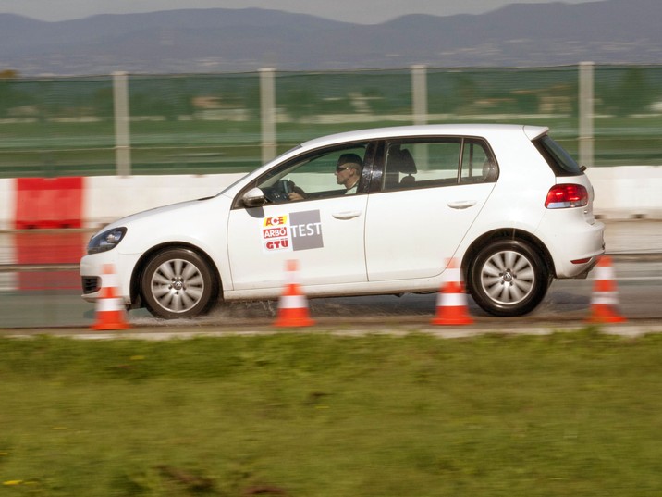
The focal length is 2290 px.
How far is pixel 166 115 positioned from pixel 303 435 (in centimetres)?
2928

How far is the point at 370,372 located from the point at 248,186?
16.8ft

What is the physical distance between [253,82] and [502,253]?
70.9 feet

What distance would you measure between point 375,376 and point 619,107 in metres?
25.7

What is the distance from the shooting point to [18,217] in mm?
37683

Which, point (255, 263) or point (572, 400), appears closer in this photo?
point (572, 400)

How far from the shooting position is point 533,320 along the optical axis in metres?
18.4

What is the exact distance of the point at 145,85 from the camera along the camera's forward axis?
4027cm

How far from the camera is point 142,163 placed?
40048 mm

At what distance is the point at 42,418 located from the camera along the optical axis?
40.7 feet

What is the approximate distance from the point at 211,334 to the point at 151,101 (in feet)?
77.8

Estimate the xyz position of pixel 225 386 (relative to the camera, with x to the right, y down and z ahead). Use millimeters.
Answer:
(-635, 827, 13738)

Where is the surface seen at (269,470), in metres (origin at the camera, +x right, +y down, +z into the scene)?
(-0.28, 0.99, 10.24)

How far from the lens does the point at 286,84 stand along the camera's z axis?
3972 cm

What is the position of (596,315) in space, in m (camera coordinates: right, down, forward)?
(2.07, 0.52, 17.77)

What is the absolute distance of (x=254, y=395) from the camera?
13.2 m

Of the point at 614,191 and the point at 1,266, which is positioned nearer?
the point at 1,266

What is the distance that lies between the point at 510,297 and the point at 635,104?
21098 millimetres

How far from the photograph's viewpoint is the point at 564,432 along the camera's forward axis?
440 inches

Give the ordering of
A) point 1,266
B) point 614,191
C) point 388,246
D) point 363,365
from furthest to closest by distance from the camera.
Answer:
point 614,191 → point 1,266 → point 388,246 → point 363,365

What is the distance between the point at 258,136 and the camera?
1575 inches

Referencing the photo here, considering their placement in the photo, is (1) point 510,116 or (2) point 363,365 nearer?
(2) point 363,365

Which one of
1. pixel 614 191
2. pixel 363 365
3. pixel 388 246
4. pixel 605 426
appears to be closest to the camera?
pixel 605 426
